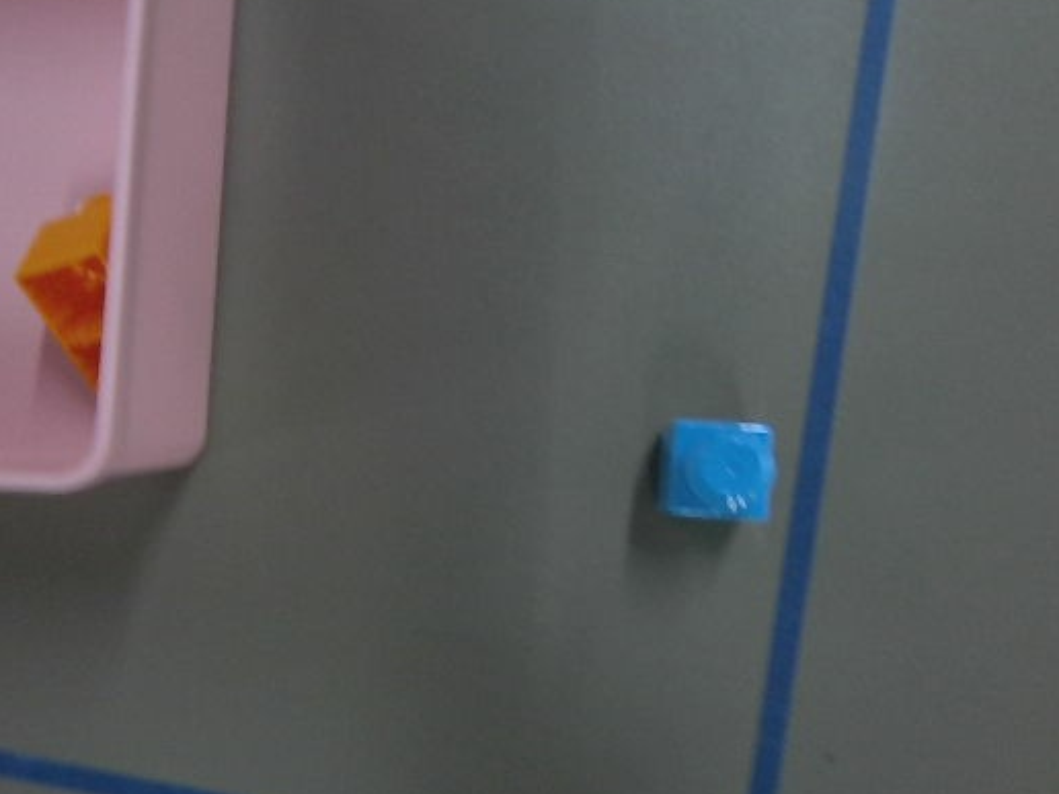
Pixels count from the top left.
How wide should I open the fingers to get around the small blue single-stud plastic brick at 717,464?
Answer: Approx. 3.6 cm
